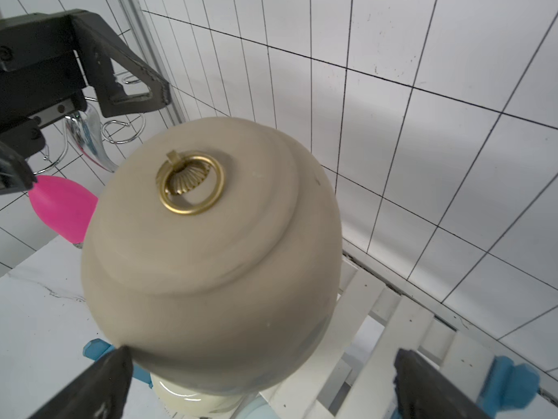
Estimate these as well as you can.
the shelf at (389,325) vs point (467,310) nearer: The shelf at (389,325)
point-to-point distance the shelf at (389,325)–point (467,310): 0.34 m
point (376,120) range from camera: 0.34 m
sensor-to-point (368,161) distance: 0.39 m
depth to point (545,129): 0.24 m
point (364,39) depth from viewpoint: 0.29 m
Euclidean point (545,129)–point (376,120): 0.15 m
